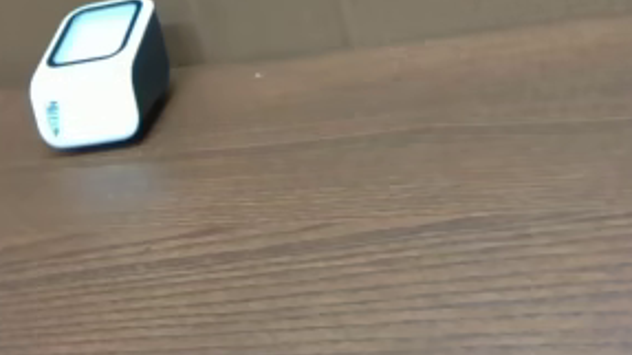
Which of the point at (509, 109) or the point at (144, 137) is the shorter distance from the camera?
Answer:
The point at (509, 109)
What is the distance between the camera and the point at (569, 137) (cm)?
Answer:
About 45.7cm
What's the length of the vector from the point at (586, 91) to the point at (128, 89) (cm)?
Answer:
About 34.3cm
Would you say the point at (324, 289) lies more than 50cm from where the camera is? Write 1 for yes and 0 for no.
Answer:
0
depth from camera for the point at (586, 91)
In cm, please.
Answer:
About 49.8cm
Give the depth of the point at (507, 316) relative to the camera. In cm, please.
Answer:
About 34.6cm
